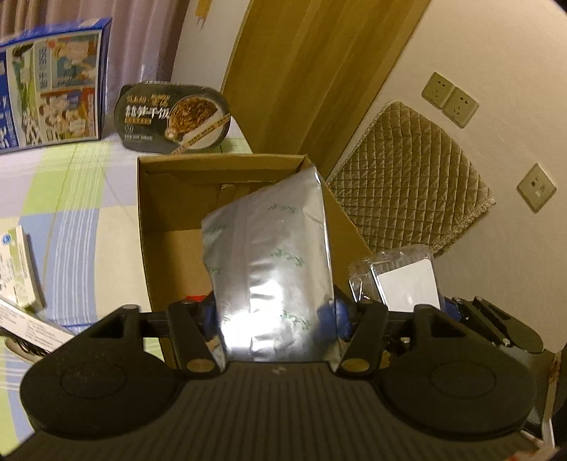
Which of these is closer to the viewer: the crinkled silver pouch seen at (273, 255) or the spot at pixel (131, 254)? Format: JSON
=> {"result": "crinkled silver pouch seen at (273, 255)"}
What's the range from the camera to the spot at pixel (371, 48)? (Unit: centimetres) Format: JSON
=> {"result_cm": 59.6}
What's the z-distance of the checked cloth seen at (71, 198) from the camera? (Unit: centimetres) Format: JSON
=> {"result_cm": 31.2}
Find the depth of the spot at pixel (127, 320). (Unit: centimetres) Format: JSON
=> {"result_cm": 7.8}
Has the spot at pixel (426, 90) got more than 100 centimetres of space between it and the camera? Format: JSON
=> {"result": false}
